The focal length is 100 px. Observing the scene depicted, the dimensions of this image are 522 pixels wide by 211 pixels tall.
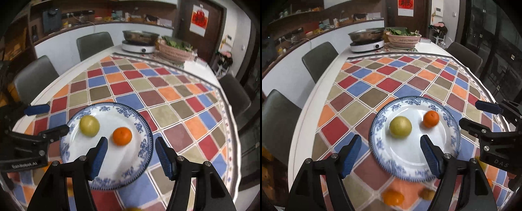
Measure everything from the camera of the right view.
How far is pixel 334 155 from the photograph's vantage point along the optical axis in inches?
2.89

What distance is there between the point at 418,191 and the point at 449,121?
7.36 inches

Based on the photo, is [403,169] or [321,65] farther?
[321,65]

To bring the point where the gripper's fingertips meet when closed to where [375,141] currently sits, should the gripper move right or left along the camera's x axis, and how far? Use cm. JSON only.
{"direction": "left", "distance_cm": 3.2}

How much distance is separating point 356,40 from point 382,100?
0.53 metres

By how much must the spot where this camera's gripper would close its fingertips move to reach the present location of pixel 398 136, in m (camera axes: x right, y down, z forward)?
(0.016, 0.017, 0.067)

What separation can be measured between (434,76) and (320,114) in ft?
1.47

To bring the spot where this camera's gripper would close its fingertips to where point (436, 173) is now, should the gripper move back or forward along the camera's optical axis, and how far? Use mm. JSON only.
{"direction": "back", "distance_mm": 66}

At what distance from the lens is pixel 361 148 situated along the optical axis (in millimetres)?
206

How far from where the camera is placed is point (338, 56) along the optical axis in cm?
57.1

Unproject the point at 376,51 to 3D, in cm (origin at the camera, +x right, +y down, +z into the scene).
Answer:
(-9.4, -39.1, 57.4)

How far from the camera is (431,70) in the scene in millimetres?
406

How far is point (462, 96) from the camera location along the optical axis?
305mm

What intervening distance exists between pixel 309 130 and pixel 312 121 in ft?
0.12

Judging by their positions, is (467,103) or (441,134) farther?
(467,103)

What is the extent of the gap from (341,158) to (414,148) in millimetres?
165

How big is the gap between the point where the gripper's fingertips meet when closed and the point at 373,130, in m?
0.10

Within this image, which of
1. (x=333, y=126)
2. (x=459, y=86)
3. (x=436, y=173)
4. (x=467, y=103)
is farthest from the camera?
(x=459, y=86)

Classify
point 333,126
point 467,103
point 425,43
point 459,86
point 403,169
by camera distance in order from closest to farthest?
1. point 403,169
2. point 333,126
3. point 467,103
4. point 459,86
5. point 425,43

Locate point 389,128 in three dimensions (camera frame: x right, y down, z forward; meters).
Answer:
(-0.002, 0.037, 0.206)

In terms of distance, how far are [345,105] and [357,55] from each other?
0.44 meters

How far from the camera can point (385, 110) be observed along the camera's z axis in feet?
0.84

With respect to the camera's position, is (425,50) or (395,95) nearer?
(395,95)

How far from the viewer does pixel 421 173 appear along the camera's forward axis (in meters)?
0.16

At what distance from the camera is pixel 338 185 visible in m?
0.04

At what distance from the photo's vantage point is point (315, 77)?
1.711 ft

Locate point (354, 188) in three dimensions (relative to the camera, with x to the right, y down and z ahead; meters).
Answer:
(-0.075, 0.160, 0.149)
